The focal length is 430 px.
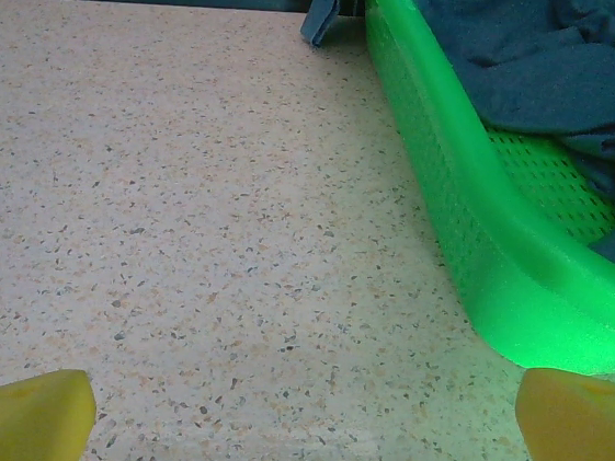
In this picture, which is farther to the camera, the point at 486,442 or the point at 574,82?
the point at 574,82

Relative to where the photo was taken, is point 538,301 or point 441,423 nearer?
point 538,301

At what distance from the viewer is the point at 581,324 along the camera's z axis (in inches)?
5.41

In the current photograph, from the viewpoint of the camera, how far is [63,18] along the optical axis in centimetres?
37.5

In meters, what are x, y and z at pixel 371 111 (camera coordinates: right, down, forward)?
(0.045, -0.086, 0.309)

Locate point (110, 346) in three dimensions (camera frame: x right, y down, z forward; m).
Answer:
(-0.084, 0.050, 0.181)

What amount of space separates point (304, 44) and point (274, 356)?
284 mm

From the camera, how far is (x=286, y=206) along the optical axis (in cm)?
24.2

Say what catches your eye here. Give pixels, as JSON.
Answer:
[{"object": "basket wall", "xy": [460, 206]}]

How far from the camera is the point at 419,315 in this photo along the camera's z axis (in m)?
0.20

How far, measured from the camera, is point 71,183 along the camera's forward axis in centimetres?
24.2

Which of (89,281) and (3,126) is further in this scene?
(3,126)

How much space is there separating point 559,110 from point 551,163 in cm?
3.5

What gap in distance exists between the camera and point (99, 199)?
23.5 cm

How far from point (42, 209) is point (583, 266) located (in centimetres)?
24.5

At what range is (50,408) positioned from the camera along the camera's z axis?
78mm

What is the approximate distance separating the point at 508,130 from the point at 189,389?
250 millimetres

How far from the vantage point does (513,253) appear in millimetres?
117
